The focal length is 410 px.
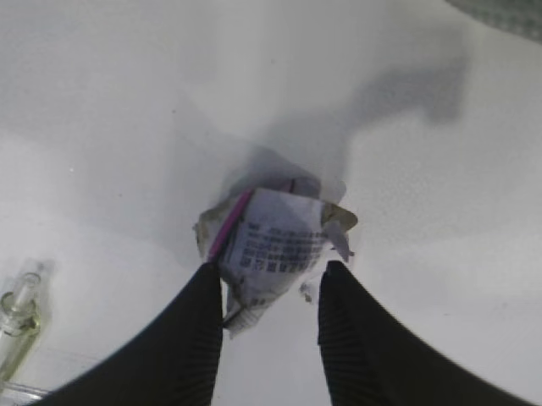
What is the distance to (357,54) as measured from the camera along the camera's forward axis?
4.73 inches

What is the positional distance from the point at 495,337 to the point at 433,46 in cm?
11.4

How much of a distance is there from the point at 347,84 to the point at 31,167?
98mm

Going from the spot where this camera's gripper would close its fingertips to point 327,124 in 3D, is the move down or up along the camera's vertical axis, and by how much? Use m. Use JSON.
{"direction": "up", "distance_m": 0.044}

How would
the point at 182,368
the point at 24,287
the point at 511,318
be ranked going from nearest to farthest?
the point at 182,368 < the point at 24,287 < the point at 511,318

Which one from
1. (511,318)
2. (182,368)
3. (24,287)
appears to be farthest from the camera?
(511,318)

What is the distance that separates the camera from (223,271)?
0.366ft

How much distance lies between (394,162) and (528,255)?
63 millimetres

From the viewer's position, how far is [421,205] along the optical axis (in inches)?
5.47

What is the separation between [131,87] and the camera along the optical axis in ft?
0.393

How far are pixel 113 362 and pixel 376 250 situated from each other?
0.097m

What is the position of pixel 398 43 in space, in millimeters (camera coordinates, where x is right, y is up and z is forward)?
(36, 41, 120)

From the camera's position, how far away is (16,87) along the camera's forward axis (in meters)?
0.118

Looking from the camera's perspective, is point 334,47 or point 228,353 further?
point 228,353

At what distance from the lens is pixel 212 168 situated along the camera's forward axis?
13.0 centimetres

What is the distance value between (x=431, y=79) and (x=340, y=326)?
77mm

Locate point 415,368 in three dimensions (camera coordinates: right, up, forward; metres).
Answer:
(0.023, -0.030, 0.069)

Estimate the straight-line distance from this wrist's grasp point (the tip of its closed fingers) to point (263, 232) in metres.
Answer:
0.016

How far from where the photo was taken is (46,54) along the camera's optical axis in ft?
0.378

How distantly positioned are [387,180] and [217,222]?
5.8 cm

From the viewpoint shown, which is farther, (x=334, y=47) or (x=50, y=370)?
(x=50, y=370)

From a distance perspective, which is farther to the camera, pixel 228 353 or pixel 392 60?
pixel 228 353

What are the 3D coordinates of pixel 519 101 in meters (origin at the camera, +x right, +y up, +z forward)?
(0.075, 0.026, 0.128)

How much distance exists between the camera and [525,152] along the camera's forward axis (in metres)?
0.134

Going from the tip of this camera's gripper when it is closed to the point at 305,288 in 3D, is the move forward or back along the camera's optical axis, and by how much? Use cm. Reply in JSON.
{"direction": "forward", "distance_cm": 2.7}

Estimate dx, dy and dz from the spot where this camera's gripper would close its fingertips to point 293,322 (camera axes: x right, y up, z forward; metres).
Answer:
(0.009, -0.025, 0.032)

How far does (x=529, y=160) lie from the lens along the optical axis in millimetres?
135
